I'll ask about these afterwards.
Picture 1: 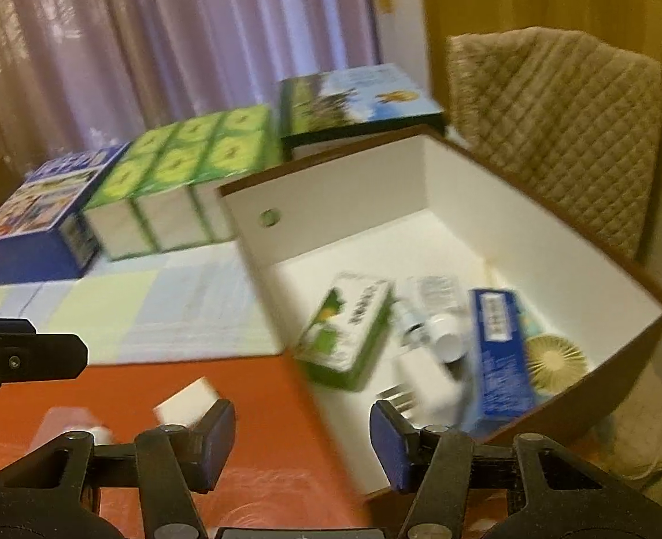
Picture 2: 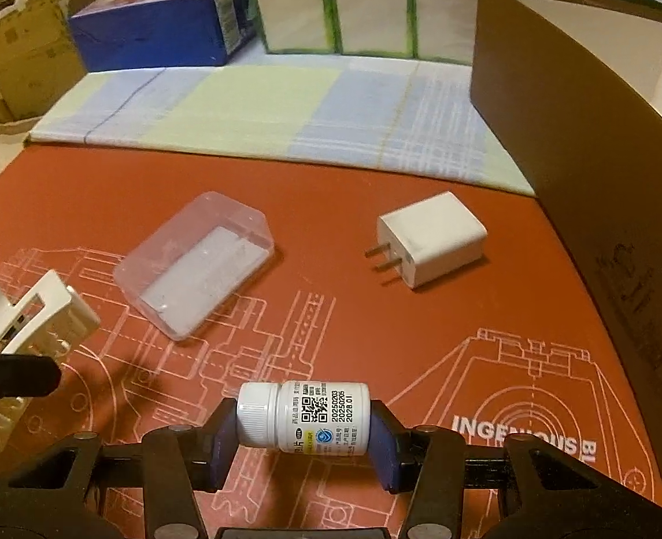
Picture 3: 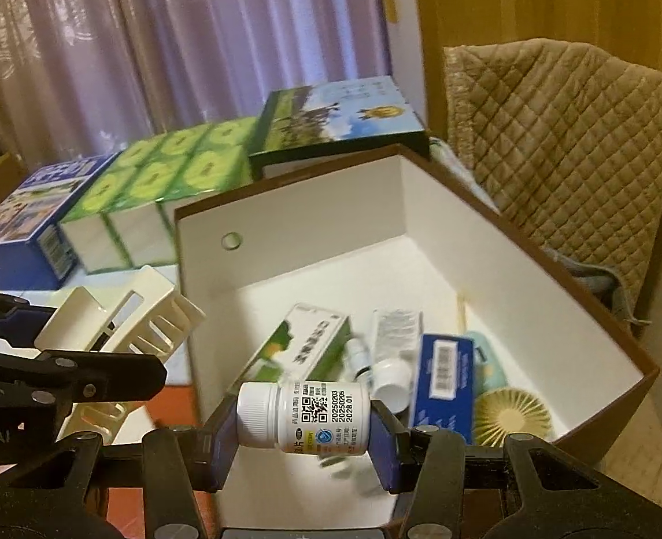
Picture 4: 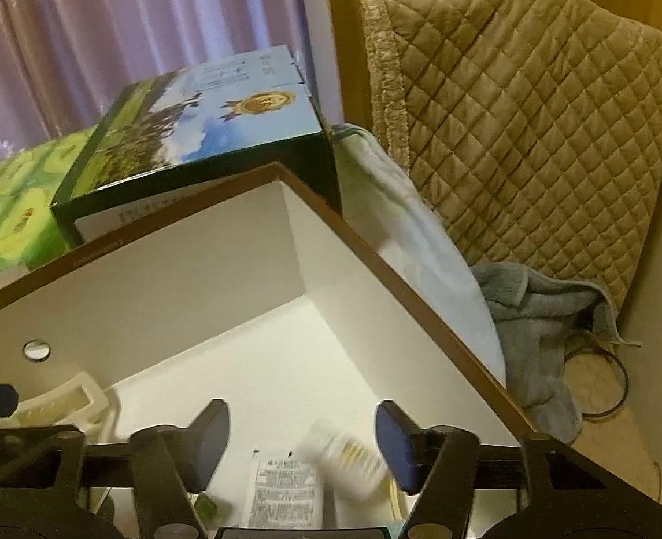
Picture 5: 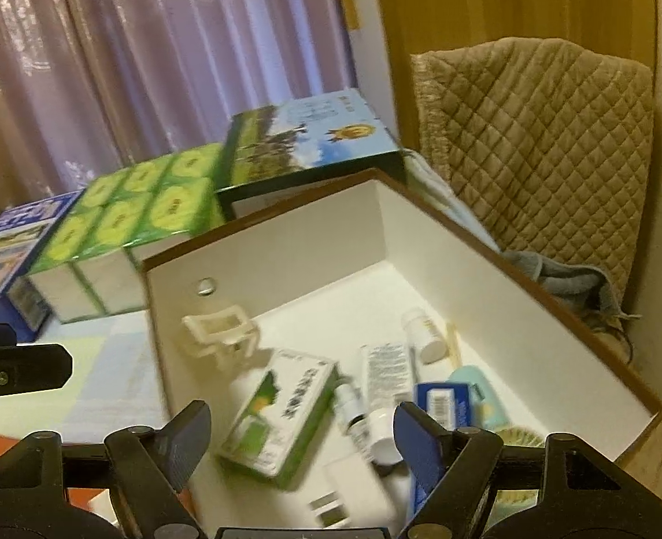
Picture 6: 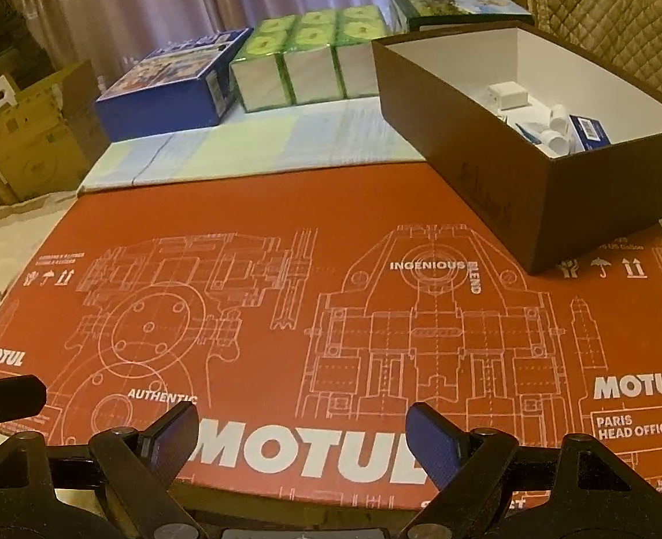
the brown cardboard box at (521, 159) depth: 30.2 centimetres
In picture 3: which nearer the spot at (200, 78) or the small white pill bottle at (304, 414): the small white pill bottle at (304, 414)
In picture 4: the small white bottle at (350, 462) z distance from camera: 23.0 centimetres
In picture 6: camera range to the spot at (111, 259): 46.5 centimetres
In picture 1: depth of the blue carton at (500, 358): 27.7 centimetres
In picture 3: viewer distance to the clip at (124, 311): 16.4 centimetres
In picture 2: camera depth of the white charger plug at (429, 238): 23.0 centimetres
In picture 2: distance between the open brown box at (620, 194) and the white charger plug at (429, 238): 10.8 centimetres
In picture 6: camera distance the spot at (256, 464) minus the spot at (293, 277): -12.3 centimetres
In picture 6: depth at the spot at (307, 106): 64.7 centimetres
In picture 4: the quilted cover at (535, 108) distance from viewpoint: 41.9 centimetres
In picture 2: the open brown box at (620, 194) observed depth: 18.4 centimetres
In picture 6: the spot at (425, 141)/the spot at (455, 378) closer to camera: the spot at (455, 378)
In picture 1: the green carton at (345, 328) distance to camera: 36.6 centimetres
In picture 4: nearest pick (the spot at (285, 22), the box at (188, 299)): the box at (188, 299)
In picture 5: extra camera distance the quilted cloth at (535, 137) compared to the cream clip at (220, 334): 19.8 centimetres
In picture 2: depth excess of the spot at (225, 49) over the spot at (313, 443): 30.5 centimetres
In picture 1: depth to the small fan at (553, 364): 29.9 centimetres
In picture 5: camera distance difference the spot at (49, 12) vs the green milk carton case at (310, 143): 60.3 centimetres
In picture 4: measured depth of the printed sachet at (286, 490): 20.9 centimetres
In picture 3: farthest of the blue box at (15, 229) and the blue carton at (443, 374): the blue box
